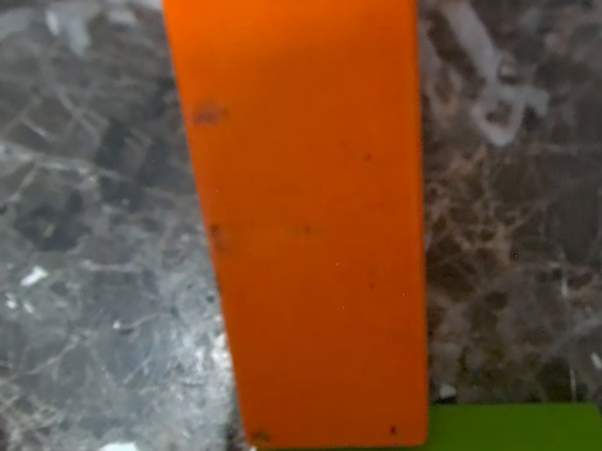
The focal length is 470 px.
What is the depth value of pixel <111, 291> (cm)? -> 9.4 cm.
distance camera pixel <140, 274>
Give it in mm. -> 92 mm.
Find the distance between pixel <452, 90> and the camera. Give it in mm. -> 67 mm.
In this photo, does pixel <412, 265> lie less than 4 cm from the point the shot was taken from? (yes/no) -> No.
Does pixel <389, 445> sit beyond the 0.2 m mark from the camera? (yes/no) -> No.
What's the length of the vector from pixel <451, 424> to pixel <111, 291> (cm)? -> 6.3 cm.
